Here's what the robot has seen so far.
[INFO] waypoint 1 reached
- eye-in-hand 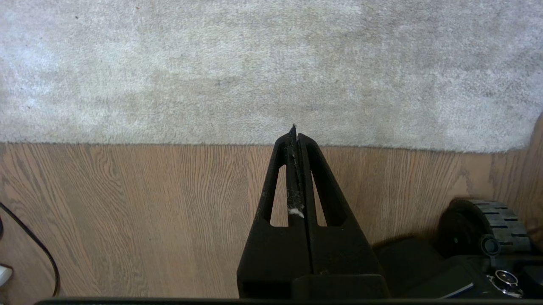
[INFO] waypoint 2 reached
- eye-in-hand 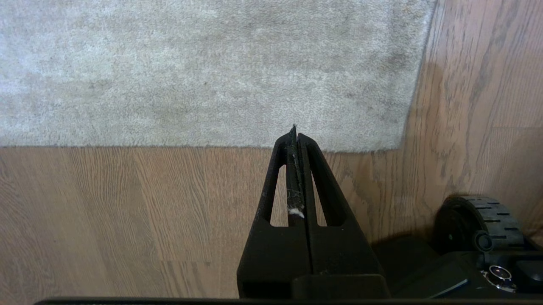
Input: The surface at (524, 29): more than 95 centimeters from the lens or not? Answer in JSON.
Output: {"answer": false}
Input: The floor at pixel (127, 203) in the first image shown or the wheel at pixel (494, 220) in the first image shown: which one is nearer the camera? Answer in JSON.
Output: {"answer": "wheel"}
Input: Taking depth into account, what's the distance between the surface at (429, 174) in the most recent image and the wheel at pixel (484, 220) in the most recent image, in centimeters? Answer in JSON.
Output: {"answer_cm": 11.5}
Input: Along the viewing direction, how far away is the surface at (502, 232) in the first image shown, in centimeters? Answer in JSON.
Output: {"answer_cm": 41.3}
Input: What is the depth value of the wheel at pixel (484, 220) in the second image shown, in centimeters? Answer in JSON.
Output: {"answer_cm": 42.2}
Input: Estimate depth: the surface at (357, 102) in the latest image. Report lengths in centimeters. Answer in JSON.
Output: {"answer_cm": 43.3}
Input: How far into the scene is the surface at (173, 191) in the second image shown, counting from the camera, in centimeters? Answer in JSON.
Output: {"answer_cm": 53.5}
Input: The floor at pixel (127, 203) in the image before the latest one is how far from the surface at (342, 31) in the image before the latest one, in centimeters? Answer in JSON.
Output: {"answer_cm": 52.1}
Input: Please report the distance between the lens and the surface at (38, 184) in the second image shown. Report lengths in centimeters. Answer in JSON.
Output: {"answer_cm": 54.2}
